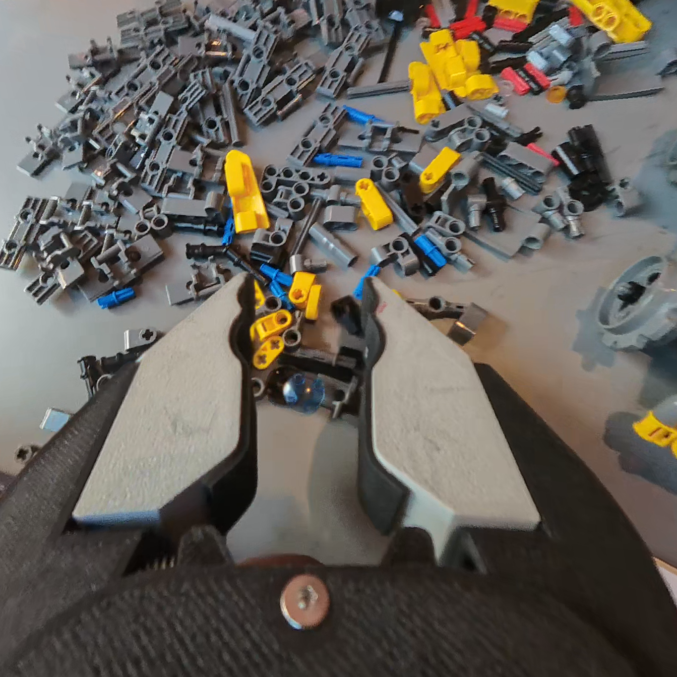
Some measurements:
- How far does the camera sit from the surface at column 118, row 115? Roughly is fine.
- 0.18 m
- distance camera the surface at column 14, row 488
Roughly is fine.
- 0.06 m
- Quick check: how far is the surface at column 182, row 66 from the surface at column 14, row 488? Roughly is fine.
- 0.21 m
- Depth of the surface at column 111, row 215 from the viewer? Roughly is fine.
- 0.18 m
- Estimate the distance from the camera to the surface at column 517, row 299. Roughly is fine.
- 0.17 m
